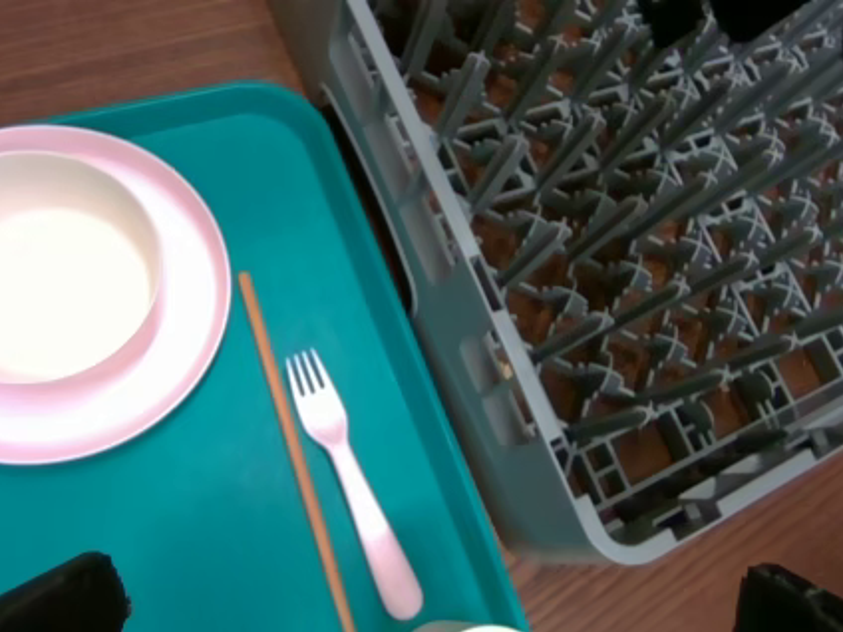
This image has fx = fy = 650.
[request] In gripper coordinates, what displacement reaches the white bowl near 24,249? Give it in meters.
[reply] left by 0.221 / down by 0.027 / forward by 0.269
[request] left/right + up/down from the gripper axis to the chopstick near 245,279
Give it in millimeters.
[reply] left by 108 / down by 52
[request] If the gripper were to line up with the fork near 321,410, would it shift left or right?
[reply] left
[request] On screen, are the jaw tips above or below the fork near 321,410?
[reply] Below.
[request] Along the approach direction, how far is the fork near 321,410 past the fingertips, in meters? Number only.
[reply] 0.247
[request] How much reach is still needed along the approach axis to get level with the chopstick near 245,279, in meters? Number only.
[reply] 0.288
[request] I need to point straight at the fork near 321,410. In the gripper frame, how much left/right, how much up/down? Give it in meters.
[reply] left by 0.063 / down by 0.116
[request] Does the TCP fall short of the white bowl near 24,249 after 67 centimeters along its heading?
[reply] No.
